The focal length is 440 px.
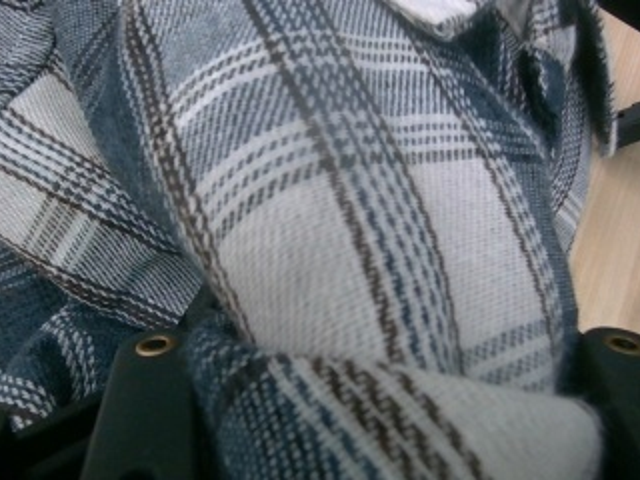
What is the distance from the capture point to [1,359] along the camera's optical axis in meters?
0.095

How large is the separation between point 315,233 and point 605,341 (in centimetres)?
6.0

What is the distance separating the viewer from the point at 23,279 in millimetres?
105

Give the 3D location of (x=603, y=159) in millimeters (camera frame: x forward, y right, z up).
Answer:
(225, 148, 42)

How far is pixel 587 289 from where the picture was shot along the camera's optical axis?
0.630 ft

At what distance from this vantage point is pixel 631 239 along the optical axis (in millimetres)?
208

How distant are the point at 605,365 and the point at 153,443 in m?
0.071

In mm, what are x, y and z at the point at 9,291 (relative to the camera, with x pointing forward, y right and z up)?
(103, -74, -12)

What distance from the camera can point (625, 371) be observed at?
0.070 meters

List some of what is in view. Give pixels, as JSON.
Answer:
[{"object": "shirt", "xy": [329, 201]}]

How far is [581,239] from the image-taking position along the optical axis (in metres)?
0.202

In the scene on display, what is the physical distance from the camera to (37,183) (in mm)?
87

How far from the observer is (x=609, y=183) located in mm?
220
